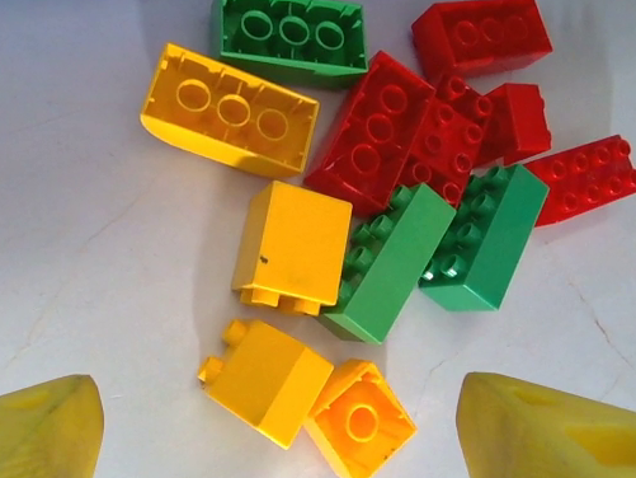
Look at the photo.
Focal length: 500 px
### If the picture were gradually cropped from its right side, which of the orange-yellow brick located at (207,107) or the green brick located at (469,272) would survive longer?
the orange-yellow brick

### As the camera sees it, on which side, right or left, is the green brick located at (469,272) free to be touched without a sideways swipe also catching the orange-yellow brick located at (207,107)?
right

